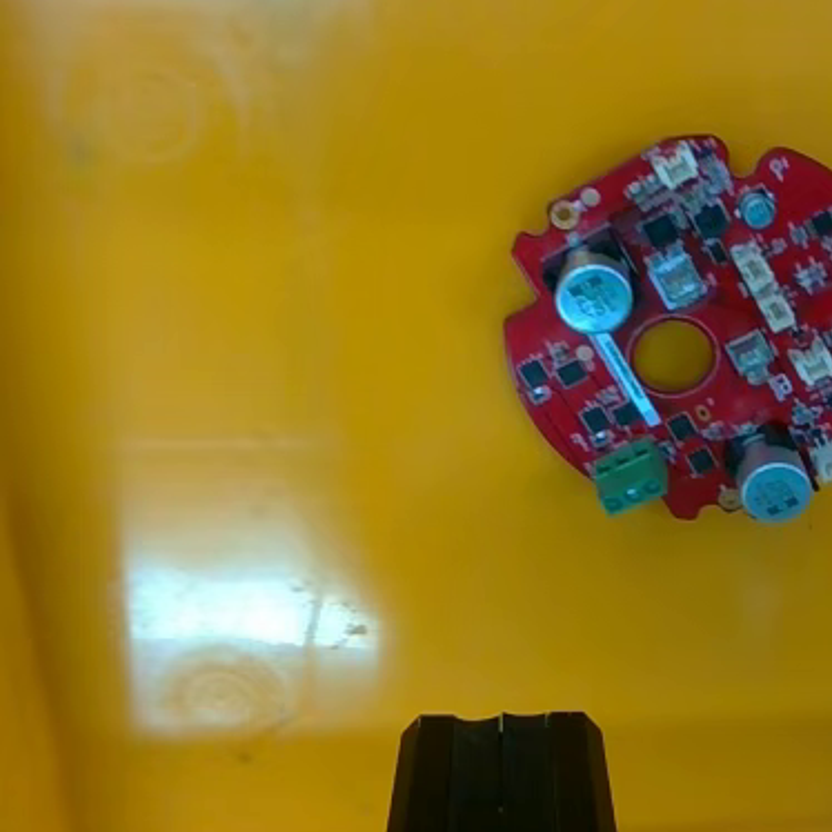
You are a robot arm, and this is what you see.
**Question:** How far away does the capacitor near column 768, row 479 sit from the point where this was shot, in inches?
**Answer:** It's 7.7 in away.

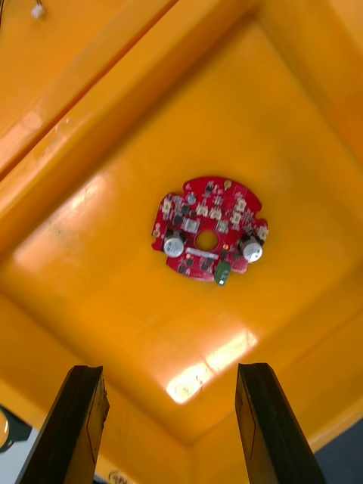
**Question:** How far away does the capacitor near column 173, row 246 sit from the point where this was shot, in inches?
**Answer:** It's 9.0 in away.

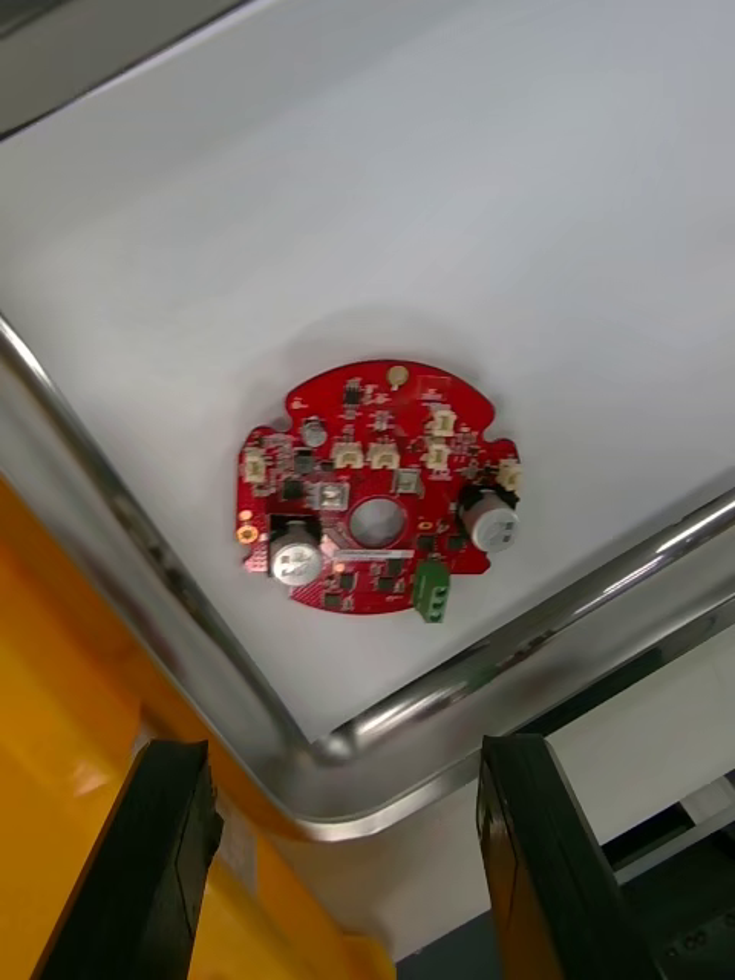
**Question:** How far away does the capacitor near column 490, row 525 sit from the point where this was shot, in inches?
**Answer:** It's 7.3 in away.

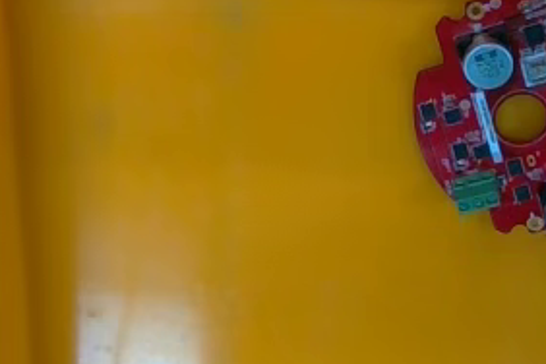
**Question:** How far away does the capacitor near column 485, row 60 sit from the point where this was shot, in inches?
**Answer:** It's 9.7 in away.

